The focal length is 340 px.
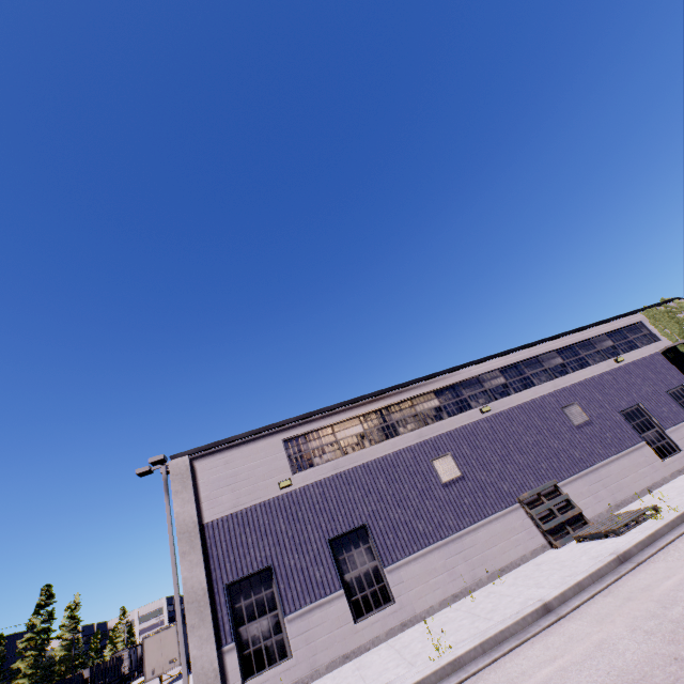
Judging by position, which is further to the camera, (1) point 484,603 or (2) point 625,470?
(2) point 625,470

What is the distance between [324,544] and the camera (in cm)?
1194

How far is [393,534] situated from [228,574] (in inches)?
226

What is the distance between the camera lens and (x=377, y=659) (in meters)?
9.21

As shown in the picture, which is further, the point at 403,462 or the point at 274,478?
the point at 403,462

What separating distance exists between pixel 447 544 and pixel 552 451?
6463 millimetres

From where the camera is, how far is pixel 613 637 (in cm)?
573

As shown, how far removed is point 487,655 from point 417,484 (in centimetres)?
652

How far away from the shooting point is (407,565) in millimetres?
11844

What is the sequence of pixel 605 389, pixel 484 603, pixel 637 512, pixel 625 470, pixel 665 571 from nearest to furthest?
pixel 665 571 < pixel 484 603 < pixel 637 512 < pixel 625 470 < pixel 605 389

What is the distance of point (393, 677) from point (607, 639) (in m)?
4.46

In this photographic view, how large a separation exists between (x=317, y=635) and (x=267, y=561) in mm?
2592

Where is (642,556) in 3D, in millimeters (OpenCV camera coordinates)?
(7436, 5296, 8453)

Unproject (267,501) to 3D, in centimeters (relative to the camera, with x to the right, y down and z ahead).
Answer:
(-272, 585, 1252)

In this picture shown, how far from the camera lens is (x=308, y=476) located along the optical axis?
1320cm

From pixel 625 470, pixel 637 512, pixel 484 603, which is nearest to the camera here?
pixel 484 603

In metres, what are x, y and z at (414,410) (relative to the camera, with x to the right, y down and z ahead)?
(3.27, 3.12, 15.49)

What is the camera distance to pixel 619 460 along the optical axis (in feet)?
49.4

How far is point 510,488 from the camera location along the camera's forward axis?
1378 cm

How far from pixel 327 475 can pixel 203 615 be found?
5.61 metres

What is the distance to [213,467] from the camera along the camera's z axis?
13000mm

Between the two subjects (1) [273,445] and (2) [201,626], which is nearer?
(2) [201,626]

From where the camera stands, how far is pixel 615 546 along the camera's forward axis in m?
9.42
